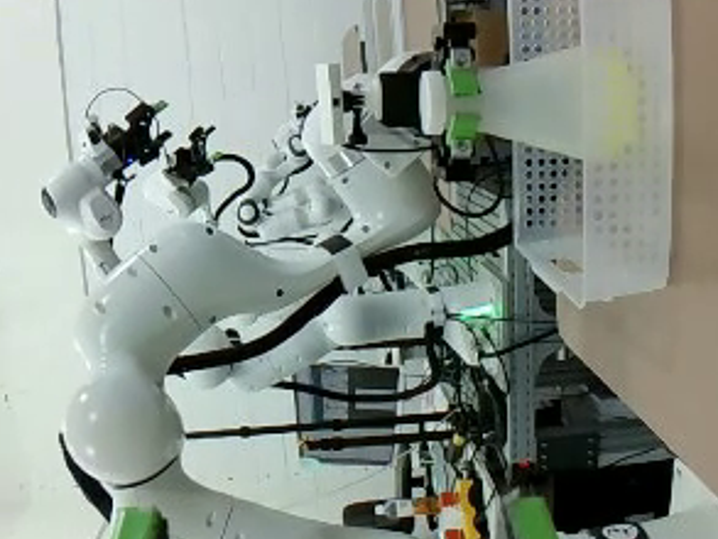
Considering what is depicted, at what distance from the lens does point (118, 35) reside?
4.289 metres

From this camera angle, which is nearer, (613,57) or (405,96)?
(613,57)

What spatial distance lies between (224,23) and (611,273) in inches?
157.51

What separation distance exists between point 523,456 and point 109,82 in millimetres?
3207

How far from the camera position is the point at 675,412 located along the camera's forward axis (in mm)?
672

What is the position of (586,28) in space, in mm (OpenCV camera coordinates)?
(164, -172, 609)

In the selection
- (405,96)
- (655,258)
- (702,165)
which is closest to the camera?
(702,165)

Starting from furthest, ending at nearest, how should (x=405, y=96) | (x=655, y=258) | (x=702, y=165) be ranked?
(x=405, y=96), (x=655, y=258), (x=702, y=165)

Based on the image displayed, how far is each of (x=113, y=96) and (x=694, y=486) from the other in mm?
3943

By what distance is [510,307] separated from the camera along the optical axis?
186.1 centimetres

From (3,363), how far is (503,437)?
11.236 ft

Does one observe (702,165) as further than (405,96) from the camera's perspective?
No

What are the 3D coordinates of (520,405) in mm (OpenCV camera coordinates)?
(351, 290, 1887)

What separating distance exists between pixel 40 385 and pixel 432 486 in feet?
8.972

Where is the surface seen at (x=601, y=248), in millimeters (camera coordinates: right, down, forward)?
(183, -17, 656)

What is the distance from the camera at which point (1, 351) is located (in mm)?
4528

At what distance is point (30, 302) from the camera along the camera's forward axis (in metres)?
4.497

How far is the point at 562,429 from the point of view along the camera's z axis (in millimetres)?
1998

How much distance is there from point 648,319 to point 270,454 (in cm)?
367.6

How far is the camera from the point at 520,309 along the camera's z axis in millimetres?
1858

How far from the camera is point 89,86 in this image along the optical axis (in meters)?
4.318

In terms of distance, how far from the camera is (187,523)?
77.0 centimetres
